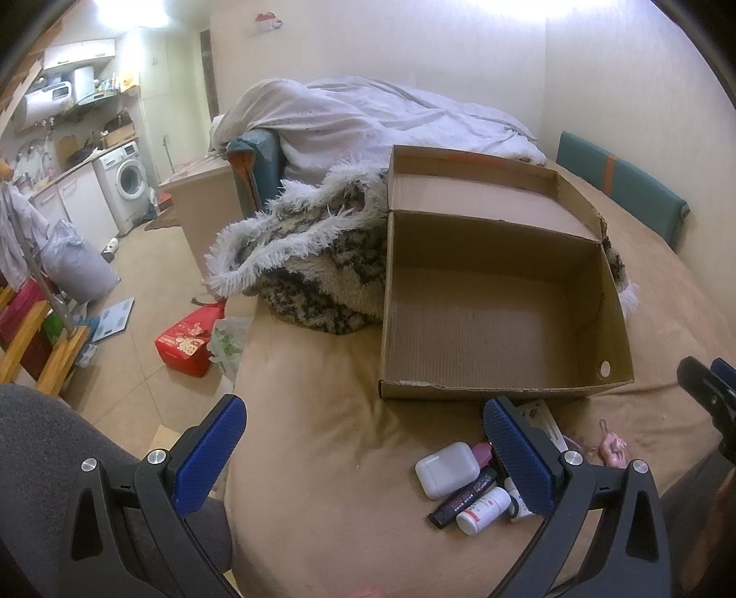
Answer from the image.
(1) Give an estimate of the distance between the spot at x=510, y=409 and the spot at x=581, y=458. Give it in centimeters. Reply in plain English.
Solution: Roughly 3.6 cm in a straight line.
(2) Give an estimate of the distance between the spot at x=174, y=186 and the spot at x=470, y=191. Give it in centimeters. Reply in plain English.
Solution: Roughly 85.4 cm in a straight line.
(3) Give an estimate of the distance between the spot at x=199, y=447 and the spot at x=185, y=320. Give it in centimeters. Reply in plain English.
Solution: Roughly 103.4 cm in a straight line.
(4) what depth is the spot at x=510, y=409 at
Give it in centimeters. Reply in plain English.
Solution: Roughly 9.2 cm from the viewpoint.
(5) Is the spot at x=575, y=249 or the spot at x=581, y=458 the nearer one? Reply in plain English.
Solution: The spot at x=581, y=458 is the nearer one.
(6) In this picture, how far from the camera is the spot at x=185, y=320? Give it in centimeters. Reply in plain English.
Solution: It's roughly 90.0 cm from the lens.
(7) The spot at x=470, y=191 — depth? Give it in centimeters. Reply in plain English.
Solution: 34.3 cm.
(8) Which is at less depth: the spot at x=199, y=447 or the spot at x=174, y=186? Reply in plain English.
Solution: The spot at x=199, y=447.
